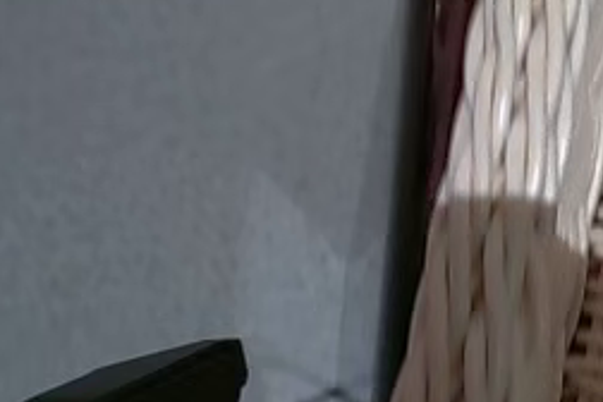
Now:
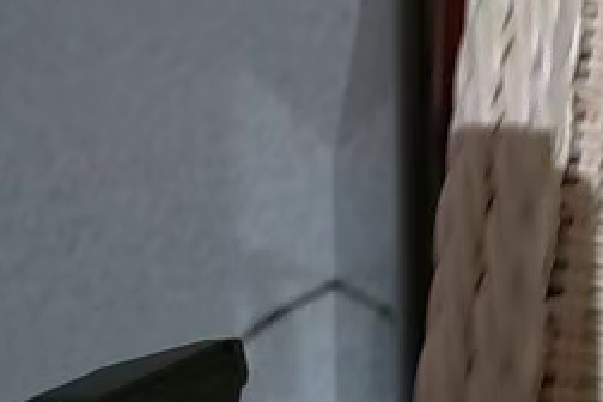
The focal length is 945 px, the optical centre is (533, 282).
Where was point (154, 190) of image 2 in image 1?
[155, 290]
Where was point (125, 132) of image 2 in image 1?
[132, 228]
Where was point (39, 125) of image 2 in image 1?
[45, 215]
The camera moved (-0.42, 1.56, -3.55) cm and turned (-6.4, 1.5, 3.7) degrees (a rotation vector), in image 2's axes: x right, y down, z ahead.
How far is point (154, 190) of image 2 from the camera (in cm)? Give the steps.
In image 1: (155, 290)
Lens distortion: small
Corrected for the turn = (155, 290) rotated by (6.4, -1.5, -3.7) degrees = (122, 209)
Disparity in x = 122 − 154 = -32 px
Pixels from centre = 122 − 533 = -411 px
Depth = (focal length × move right − pixels from centre × move ahead) ÷ disparity = (945 × (-0.42) − (-411) × (-3.55)) ÷ (-32) = (-396.9 − 1459.05) ÷ (-32) = -1855.95 ÷ (-32) = 58.0 cm
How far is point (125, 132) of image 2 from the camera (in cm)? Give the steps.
In image 1: (132, 228)
Lens distortion: small
Corrected for the turn = (132, 228) rotated by (6.4, -1.5, -3.7) degrees = (92, 147)
Disparity in x = 92 − 125 = -33 px
Pixels from centre = 92 − 533 = -441 px
Depth = (focal length × move right − pixels from centre × move ahead) ÷ disparity = (945 × (-0.42) − (-441) × (-3.55)) ÷ (-33) = (-396.9 − 1565.55) ÷ (-33) = -1962.45 ÷ (-33) = 59.5 cm
